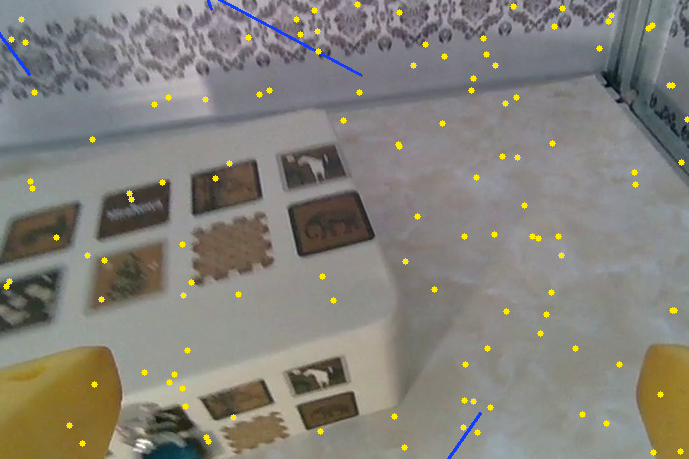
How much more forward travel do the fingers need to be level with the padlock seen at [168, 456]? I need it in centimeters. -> 9.2 cm
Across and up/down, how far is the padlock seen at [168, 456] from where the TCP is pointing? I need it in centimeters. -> Left 9.6 cm, down 15.0 cm
